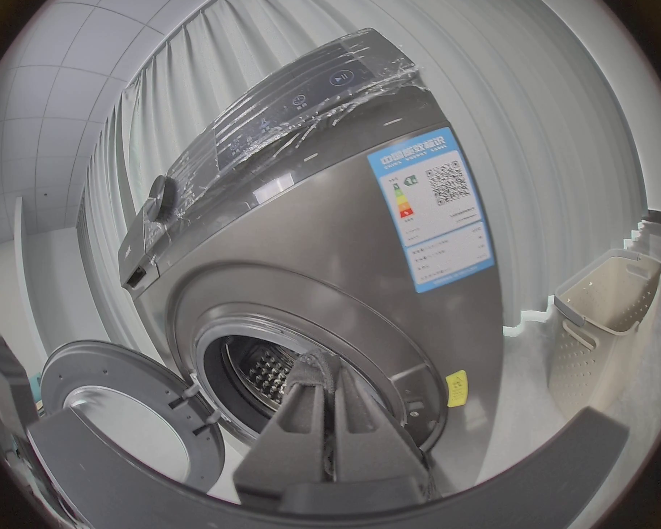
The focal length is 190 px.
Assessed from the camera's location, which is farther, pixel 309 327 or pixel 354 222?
pixel 309 327

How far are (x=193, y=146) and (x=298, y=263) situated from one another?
18.6 centimetres

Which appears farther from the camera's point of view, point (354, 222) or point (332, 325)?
point (332, 325)

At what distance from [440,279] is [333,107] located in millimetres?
149

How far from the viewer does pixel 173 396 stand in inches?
9.27

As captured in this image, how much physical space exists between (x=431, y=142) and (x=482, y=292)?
0.120m

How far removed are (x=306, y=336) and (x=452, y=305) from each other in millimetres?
138

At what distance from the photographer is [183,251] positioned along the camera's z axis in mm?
188

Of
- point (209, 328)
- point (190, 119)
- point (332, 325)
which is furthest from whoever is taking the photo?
point (190, 119)

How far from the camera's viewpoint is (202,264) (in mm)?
185

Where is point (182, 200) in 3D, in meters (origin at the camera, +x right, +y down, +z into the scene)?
(-0.161, -0.069, 0.165)

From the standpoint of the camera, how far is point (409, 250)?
0.433 feet

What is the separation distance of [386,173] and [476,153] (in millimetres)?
71

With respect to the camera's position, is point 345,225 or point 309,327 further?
point 309,327

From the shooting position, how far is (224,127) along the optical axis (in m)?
0.143

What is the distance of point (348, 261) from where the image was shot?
14.6cm

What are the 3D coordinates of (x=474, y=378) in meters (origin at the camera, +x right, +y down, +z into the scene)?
(0.143, 0.113, 0.142)

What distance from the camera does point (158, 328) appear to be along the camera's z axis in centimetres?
26.7

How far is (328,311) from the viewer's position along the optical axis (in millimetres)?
167

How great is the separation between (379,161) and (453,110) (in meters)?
0.073

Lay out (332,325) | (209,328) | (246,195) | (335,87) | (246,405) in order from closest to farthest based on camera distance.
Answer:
1. (335,87)
2. (246,195)
3. (332,325)
4. (209,328)
5. (246,405)

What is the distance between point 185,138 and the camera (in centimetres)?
74.0

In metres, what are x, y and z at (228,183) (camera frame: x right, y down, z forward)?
(-0.092, -0.073, 0.148)
